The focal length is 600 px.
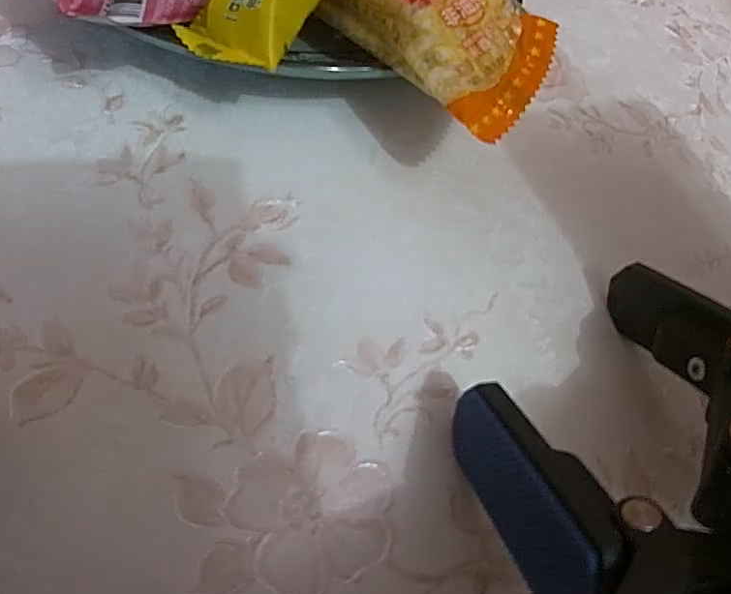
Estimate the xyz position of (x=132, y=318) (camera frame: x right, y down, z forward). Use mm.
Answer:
(-50, 5, 121)

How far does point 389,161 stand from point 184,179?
0.185 feet

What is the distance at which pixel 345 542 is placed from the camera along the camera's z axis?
0.109 meters

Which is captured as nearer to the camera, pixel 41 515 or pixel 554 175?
pixel 41 515

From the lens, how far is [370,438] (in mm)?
121

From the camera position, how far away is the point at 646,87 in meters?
0.216

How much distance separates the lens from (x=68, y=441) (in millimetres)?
104

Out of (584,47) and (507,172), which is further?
(584,47)

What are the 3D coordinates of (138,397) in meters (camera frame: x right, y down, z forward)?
(-0.045, 0.021, 0.113)

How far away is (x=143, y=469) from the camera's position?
10.6 centimetres

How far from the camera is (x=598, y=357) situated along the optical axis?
145 millimetres

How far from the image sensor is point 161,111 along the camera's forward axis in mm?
152

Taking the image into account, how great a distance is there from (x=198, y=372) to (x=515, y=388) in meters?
0.072

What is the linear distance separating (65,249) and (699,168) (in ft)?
0.705

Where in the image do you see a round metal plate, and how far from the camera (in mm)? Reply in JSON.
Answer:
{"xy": [328, 63], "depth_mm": 150}

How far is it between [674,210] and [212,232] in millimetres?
150

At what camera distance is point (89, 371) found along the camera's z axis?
112mm

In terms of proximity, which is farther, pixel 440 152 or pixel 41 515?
pixel 440 152
